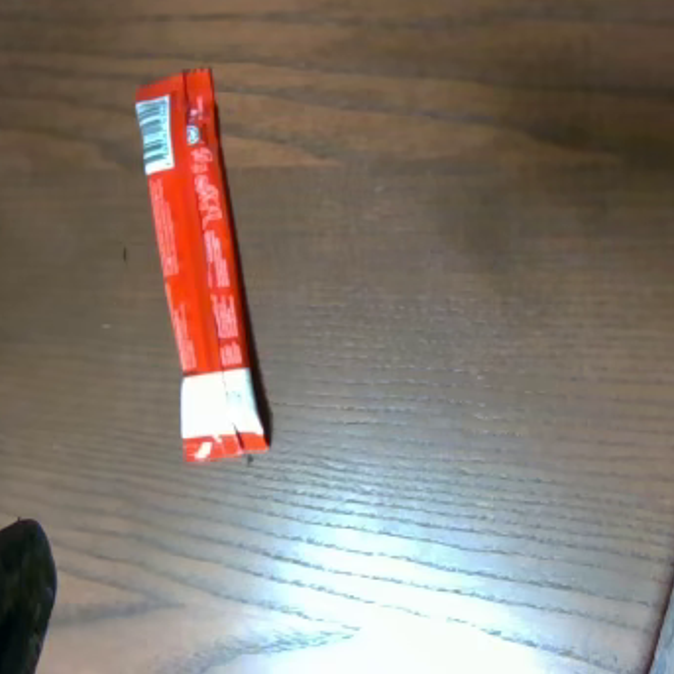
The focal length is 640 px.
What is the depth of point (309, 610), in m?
0.248
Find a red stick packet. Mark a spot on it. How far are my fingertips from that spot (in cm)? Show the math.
Where the fingertips would meet: pixel (360, 575), depth ≈ 9.5 cm
Red stick packet: pixel (201, 256), depth ≈ 25.3 cm
Ahead = object depth − fingertip depth = 25.3 − 9.5 = 15.8 cm
Right of the fingertips ≈ -6.3 cm
Down from the fingertips ≈ -6.8 cm
Straight-line distance = √(ahead² + right² + down²) = √(15.8² + (-6.3)² + (-6.8)²) = 18.3 cm
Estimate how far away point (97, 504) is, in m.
0.272
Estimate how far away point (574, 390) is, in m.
0.224
